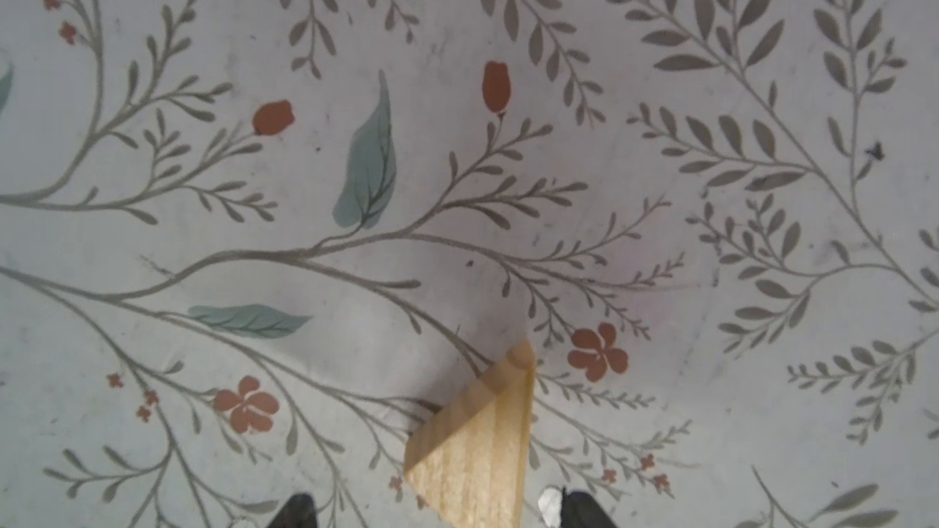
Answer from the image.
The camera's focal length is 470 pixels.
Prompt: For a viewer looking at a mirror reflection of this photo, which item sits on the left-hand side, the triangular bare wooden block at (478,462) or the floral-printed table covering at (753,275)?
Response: the floral-printed table covering

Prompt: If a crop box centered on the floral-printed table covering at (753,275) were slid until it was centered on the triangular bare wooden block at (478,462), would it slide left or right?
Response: left

